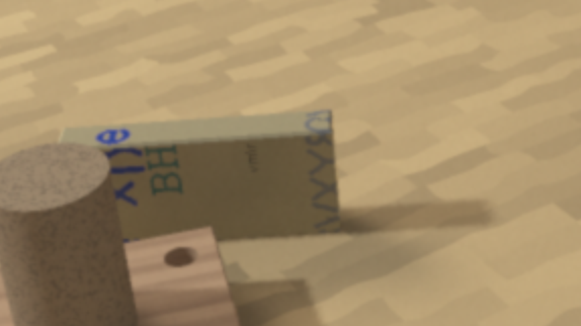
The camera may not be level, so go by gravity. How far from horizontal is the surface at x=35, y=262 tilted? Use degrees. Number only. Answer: 90
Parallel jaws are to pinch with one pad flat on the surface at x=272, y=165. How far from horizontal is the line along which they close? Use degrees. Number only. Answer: 0
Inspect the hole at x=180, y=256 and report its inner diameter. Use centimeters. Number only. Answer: 0.9
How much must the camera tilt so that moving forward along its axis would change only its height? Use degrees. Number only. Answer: 59
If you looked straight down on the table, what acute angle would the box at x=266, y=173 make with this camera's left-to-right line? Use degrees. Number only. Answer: 1
